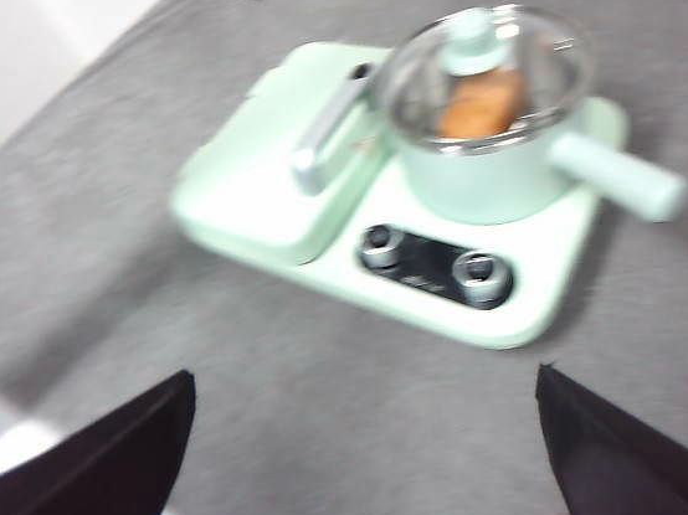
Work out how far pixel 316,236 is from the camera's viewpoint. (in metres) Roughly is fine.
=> 0.46
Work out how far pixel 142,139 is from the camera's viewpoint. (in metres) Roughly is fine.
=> 0.76
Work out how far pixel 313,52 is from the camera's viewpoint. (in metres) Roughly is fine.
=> 0.60
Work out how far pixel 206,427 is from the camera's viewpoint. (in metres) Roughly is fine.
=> 0.47
